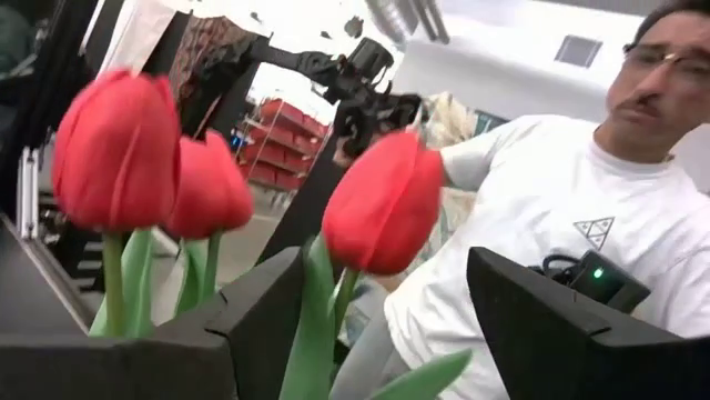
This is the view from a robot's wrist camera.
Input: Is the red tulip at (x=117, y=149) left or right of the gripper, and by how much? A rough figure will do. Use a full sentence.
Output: Relative to the jaws, the side-to-side position of the red tulip at (x=117, y=149) is 7 cm to the left.
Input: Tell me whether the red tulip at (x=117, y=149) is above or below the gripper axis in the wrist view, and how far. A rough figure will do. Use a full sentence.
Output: For the arm to point straight at the red tulip at (x=117, y=149), its up/down shift in the gripper's own frame is 4 cm up.
